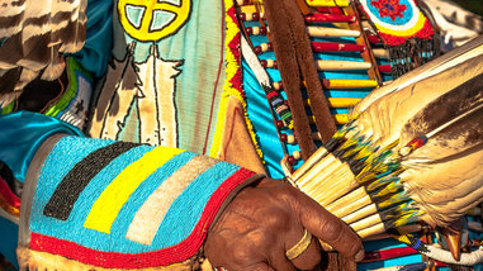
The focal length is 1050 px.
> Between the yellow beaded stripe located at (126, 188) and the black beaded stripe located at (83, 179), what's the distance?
0.034m
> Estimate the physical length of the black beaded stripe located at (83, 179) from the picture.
0.079m
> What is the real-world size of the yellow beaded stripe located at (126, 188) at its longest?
0.083m
